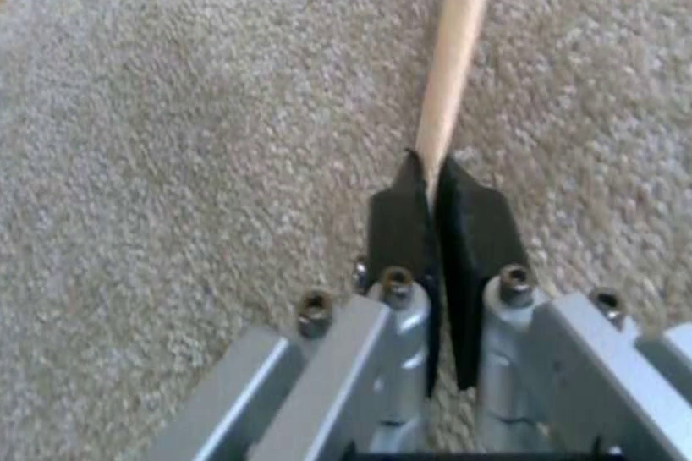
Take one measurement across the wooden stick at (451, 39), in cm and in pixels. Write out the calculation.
Physical size ≈ 1.4 cm
Edge pixels: (436, 36), (474, 44)
Size in the image = √((474 - 436)² + (44 - 36)²) = 39 px
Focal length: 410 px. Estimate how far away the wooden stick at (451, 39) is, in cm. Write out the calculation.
Depth = focal length · physical size / size in the image = 410 · 1.4 / 39 = 14.7 cm
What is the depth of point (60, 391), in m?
0.14
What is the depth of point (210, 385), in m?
0.07
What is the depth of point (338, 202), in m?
0.14
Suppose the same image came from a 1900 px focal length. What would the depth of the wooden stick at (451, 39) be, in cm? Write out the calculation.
Depth = focal length · physical size / size in the image = 1900 · 1.4 / 39 = 68.2 cm
